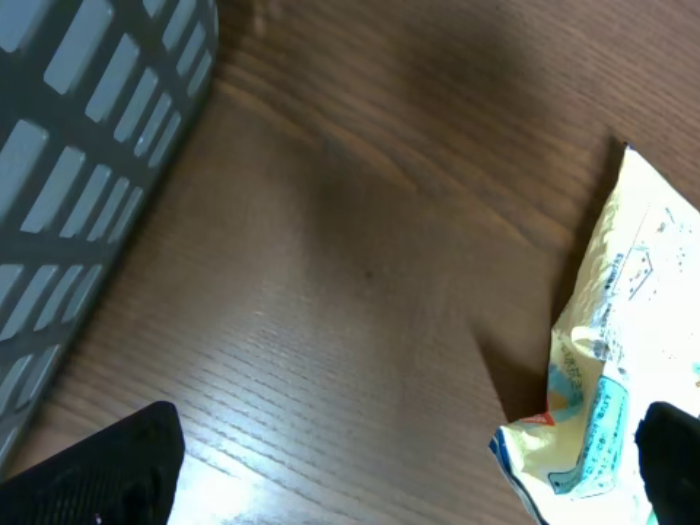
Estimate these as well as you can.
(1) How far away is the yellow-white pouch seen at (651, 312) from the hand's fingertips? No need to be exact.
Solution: 20 cm
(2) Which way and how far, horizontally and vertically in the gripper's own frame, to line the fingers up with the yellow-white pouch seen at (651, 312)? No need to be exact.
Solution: 13 cm to the right, 6 cm down
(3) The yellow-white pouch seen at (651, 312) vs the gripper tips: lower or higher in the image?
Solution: higher
